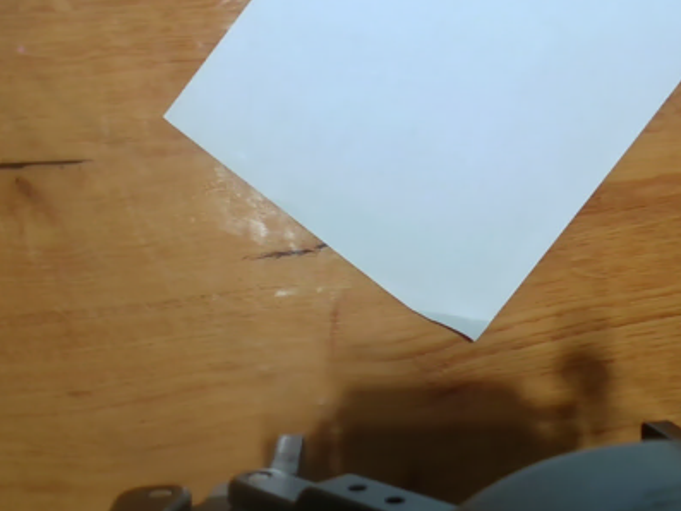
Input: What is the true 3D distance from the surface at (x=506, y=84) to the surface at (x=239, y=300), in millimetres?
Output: 188 millimetres
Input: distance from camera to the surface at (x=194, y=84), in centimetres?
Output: 42.3 centimetres
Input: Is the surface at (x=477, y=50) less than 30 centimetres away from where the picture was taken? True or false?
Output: false
